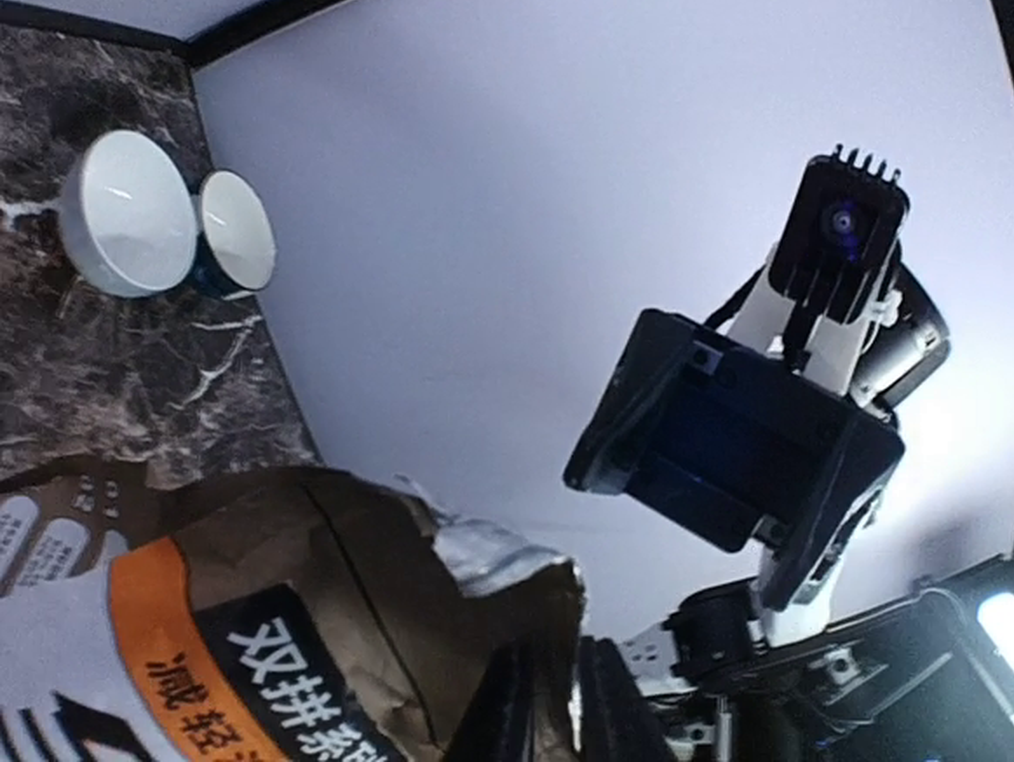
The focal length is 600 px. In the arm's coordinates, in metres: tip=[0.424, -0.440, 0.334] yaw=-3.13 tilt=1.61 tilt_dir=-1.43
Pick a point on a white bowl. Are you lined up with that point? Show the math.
White bowl: at (126, 211)
Where the gripper would land, going straight down: (321, 697)
Gap right in the image: about -0.164 m
Gap up in the image: about 0.292 m
Image right, in the arm's axes = (cos(yaw), sin(yaw)) = (cos(-3.13), sin(-3.13)) = (-1.000, -0.012)
Image up, in the arm's axes = (-sin(yaw), cos(yaw)) = (0.012, -1.000)
Move = gap right * image right + gap up * image up = -0.164 * (-1.000, -0.012) + 0.292 * (0.012, -1.000) = (0.168, -0.290) m
Goal = tip + move = (0.424, -0.440) + (0.168, -0.290) = (0.592, -0.730) m
Distance to move = sqrt(0.168^2 + (-0.290)^2) = 0.335 m
Lined up (within 0.02 m)? 0.335 >= 0.02, so no
